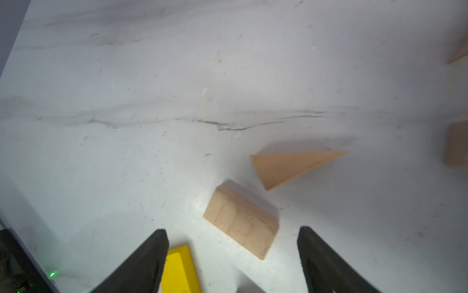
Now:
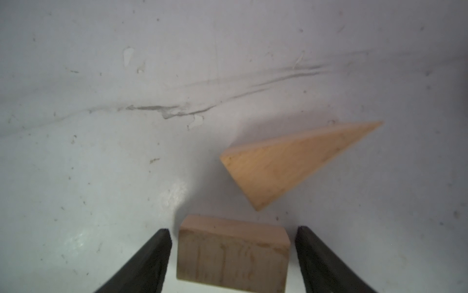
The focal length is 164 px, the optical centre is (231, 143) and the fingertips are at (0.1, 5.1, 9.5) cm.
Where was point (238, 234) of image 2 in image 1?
[249, 207]
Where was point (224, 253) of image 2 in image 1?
[236, 214]
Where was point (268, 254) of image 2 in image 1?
[263, 228]
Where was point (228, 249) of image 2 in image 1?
[240, 213]
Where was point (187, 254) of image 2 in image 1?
[215, 204]
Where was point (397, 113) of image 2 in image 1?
[375, 150]
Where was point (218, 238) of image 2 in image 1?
[236, 204]
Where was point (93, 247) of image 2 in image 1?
[160, 203]
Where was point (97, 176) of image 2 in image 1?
[172, 158]
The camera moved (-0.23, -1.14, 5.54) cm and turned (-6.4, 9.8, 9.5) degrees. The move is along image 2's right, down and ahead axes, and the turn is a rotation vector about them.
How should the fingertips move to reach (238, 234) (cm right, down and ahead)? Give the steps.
In image 1: (249, 207)
Lens distortion: small
Corrected for the turn = (249, 207) rotated by (6.4, -9.8, -9.5) degrees = (229, 185)
Shift in y = 185 - 234 = -49 px
Pixels from centre = 185 - 143 = 42 px
Depth = (focal length · move down - pixels from centre · move ahead) / shift = (164 · (-1.14) - 42 · 5.54) / (-49) = (-186.96 - 232.68) / (-49) = -419.64 / (-49) = 8.6 cm
Right of the camera ≈ 0.4 cm
Down from the camera ≈ 4.4 cm
From the fingertips = (right, down, depth) - fingertips = (0.4, 4.4, 8.6) - (0.1, 5.1, 9.5) = (0.3, -0.7, -0.9) cm
Between the fingers? maybe
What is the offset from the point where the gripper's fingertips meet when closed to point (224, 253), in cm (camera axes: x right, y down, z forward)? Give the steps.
In image 1: (236, 214)
Lens distortion: small
Corrected for the turn = (236, 214) rotated by (6.4, -9.8, -9.5) degrees = (218, 194)
Shift in y = 194 - 253 = -59 px
Pixels from centre = 194 - 143 = 51 px
Depth = (focal length · move down - pixels from centre · move ahead) / shift = (164 · (-1.14) - 51 · 5.54) / (-59) = (-186.96 - 282.54) / (-59) = -469.5 / (-59) = 8.0 cm
Right of the camera ≈ -0.3 cm
Down from the camera ≈ 5.0 cm
From the fingertips = (right, down, depth) - fingertips = (-0.3, 5.0, 8.0) - (0.1, 5.1, 9.5) = (-0.4, -0.1, -1.5) cm
Between the fingers? yes
